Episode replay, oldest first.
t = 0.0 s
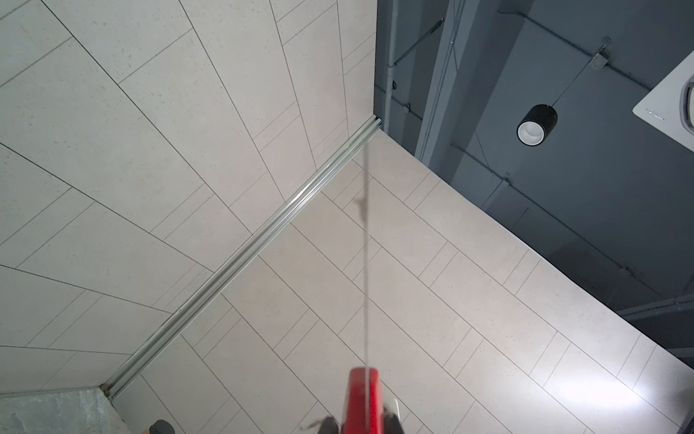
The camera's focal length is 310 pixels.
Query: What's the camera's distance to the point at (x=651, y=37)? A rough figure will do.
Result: ~1.74 m
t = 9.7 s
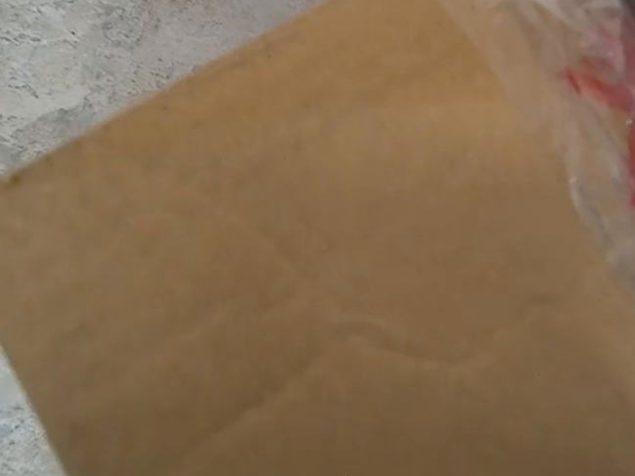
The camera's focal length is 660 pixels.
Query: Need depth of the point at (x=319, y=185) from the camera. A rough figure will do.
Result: ~0.09 m
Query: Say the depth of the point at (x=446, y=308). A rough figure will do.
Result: ~0.09 m
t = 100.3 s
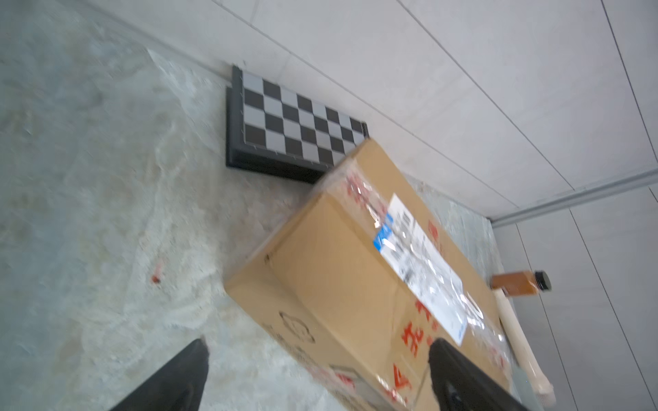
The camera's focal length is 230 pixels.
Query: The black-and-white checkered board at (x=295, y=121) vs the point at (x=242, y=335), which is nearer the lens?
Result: the point at (x=242, y=335)
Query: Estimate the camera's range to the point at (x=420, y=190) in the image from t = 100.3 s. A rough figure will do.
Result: ~0.55 m
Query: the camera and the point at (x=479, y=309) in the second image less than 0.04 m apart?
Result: no
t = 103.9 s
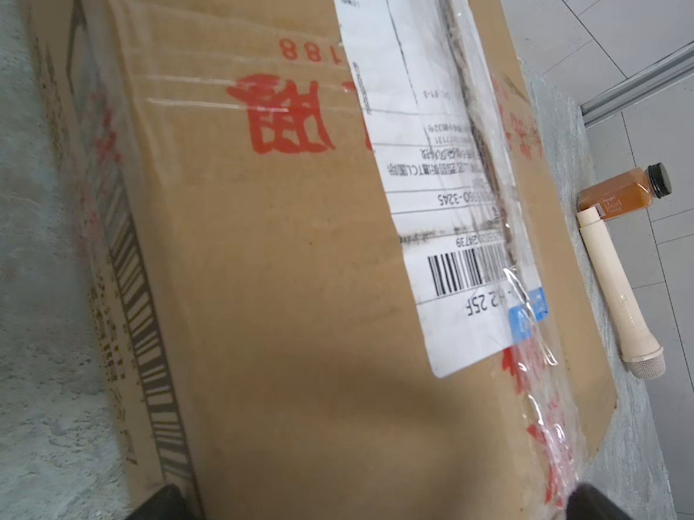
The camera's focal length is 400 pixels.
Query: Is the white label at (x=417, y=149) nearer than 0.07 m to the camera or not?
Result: no
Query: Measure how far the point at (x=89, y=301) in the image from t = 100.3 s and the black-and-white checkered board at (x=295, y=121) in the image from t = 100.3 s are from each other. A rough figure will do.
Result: ~0.29 m
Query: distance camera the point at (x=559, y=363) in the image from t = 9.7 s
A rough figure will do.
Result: ~0.09 m
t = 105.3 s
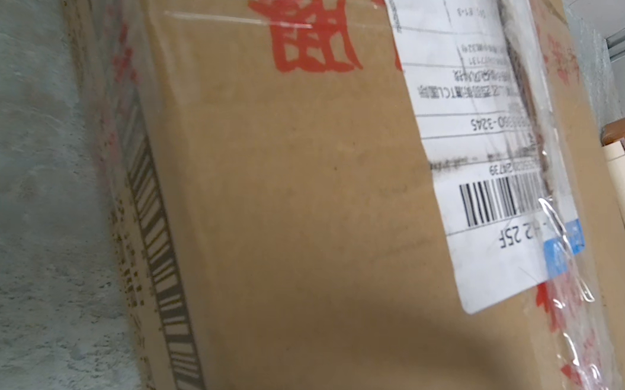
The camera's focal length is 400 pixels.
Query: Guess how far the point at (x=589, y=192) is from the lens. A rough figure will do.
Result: ~0.15 m
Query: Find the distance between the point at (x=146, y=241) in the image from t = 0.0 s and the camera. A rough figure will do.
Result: ~0.58 m
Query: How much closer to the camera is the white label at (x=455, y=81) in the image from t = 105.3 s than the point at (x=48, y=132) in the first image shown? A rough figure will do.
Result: 0.27 m
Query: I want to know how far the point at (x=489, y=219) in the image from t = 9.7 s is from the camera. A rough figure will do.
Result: ~0.09 m
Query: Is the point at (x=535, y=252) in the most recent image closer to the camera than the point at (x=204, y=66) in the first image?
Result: yes
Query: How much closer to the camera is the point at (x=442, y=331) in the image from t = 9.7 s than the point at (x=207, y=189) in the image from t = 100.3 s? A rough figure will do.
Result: 0.18 m
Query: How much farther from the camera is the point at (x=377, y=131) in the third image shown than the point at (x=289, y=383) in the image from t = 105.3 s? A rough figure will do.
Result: 0.38 m
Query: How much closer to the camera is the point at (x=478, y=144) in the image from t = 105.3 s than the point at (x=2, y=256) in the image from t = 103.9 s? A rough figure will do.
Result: 0.06 m
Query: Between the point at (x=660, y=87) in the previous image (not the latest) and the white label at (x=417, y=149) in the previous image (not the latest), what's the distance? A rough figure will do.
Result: ~0.77 m
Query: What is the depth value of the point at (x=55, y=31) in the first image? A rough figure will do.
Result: ~0.34 m
